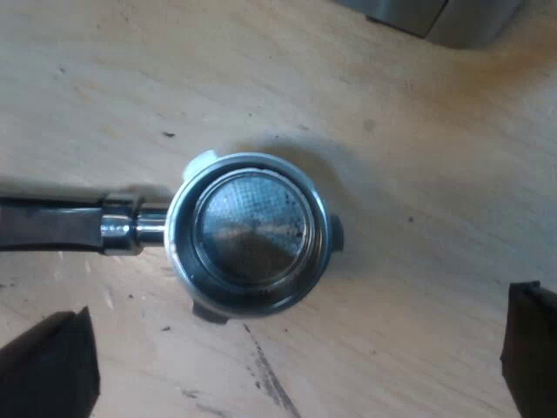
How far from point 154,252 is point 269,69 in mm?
91

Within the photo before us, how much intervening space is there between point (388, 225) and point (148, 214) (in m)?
0.097

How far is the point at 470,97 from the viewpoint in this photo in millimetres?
211

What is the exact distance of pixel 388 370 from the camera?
226 mm

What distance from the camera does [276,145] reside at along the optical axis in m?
0.220

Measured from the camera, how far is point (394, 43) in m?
0.211

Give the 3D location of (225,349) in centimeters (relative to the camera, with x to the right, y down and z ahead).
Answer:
(-2.6, 5.7, 23.2)

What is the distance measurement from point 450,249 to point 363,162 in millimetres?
50

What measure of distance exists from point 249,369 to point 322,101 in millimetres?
118

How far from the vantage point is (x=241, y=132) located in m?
0.220

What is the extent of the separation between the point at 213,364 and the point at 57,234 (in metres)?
0.085

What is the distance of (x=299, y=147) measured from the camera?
21.9 cm

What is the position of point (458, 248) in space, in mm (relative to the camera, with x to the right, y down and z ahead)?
(70, 12, 218)

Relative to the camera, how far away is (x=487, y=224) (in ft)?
0.709

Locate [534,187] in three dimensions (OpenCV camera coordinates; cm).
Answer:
(9.9, -1.2, 21.3)

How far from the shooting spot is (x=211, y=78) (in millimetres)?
219

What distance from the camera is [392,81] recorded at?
0.213 metres

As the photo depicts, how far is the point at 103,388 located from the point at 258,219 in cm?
11.1
